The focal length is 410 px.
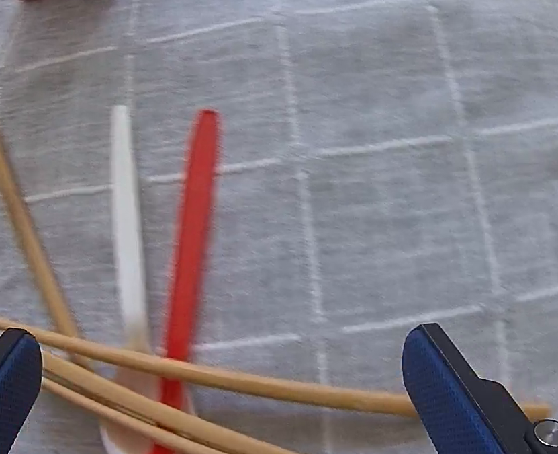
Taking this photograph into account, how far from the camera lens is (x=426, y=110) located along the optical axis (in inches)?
7.24

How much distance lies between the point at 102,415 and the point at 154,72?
0.148 m

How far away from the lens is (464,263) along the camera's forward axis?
17.2 cm

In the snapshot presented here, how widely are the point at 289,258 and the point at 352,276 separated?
25 mm

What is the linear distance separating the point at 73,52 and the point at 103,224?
3.50 inches

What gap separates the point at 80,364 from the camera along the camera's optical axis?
17.4 cm

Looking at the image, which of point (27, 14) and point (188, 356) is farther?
point (27, 14)

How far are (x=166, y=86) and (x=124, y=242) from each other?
7.0cm

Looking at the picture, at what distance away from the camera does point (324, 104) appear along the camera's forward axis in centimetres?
18.7

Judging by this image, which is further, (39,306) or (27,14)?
(27,14)

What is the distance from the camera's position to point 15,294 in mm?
176

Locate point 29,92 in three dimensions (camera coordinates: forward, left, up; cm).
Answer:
(19.5, 11.9, 6.3)

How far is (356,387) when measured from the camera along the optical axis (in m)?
0.166

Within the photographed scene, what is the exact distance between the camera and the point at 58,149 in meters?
0.190

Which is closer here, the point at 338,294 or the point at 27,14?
the point at 338,294

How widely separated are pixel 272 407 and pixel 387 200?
0.293 ft

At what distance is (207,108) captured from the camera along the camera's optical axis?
19.1 centimetres

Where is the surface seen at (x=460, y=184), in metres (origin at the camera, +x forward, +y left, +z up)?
(0.177, -0.073, 0.015)

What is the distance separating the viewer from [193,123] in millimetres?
189

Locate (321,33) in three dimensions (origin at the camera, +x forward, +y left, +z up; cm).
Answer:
(19.3, -2.0, 8.4)

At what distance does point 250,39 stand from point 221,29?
0.015m
